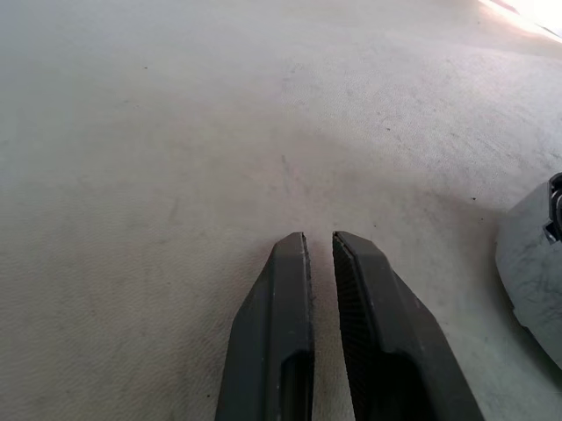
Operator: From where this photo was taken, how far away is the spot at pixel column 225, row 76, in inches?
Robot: Somewhere near 6.4 inches.
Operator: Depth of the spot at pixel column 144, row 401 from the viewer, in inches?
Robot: 2.9 inches.
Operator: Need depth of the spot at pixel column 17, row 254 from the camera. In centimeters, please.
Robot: That's 8.7 centimeters.
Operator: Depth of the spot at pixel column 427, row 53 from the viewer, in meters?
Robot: Looks like 0.256 meters.
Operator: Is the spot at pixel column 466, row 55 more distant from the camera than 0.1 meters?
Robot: yep
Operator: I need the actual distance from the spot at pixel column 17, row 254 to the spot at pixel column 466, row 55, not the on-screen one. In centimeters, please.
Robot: It comes to 31.9 centimeters.
